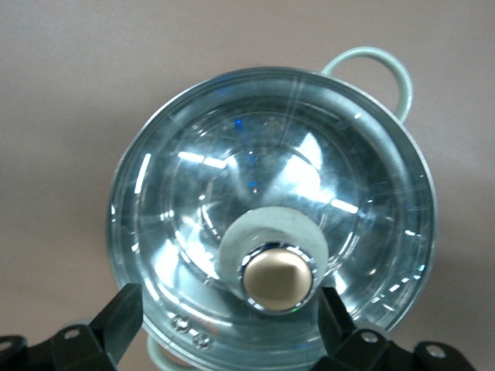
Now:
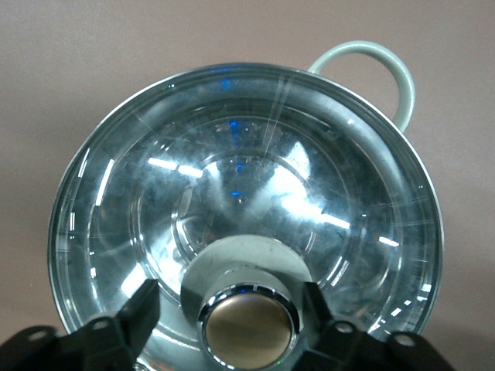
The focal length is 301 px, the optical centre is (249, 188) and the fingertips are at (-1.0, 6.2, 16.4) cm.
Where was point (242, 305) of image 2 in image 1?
[271, 259]
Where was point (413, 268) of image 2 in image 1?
[411, 250]
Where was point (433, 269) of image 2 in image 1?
[427, 249]
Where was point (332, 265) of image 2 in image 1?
[342, 241]
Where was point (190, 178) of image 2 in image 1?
[215, 168]
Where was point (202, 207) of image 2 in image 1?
[226, 194]
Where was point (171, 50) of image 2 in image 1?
[196, 54]
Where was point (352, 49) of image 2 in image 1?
[358, 53]
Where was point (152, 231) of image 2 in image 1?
[182, 215]
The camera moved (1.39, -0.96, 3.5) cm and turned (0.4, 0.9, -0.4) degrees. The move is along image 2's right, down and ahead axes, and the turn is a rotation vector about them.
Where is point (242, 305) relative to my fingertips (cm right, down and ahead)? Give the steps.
In image 1: (271, 259)
Lens distortion: small
With the camera's turn undone = (271, 259) rotated by (-0.4, -0.9, 0.4) degrees = (266, 261)
Parallax in y = 261 - 305 = -44 px
Pixels from centre = 261 - 188 = 73 px
Depth = (focal length × move down - pixels from centre × move ahead) / parallax = (301 × (-0.96) - 73 × 3.5) / (-44) = (-288.96 - 255.5) / (-44) = -544.46 / (-44) = 12.4 cm
Right of the camera = (x - centre x) × depth / focal length = (242 - 249) × 12.4 / 301 = -0.3 cm
Down from the camera = (y - centre y) × depth / focal length = (305 - 188) × 12.4 / 301 = 4.8 cm
From the fingertips = (right, down, depth) - fingertips = (-0.3, 4.8, 12.4) - (-1.0, 6.2, 16.4) = (0.7, -1.4, -4.0) cm
Between the fingers? maybe
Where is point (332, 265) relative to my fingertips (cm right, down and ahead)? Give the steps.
In image 1: (342, 241)
Lens distortion: small
With the camera's turn undone = (342, 241) rotated by (-0.4, -0.9, 0.4) degrees = (337, 244)
Parallax in y = 244 - 265 = -21 px
Pixels from centre = 244 - 188 = 56 px
Depth = (focal length × move down - pixels from centre × move ahead) / parallax = (301 × (-0.96) - 56 × 3.5) / (-21) = (-288.96 - 196) / (-21) = -484.96 / (-21) = 23.1 cm
Right of the camera = (x - centre x) × depth / focal length = (332 - 249) × 23.1 / 301 = 6.4 cm
Down from the camera = (y - centre y) × depth / focal length = (265 - 188) × 23.1 / 301 = 5.9 cm
From the fingertips = (right, down, depth) - fingertips = (6.4, 5.9, 23.1) - (-1.0, 6.2, 16.4) = (7.4, -0.3, 6.7) cm
Between the fingers? no
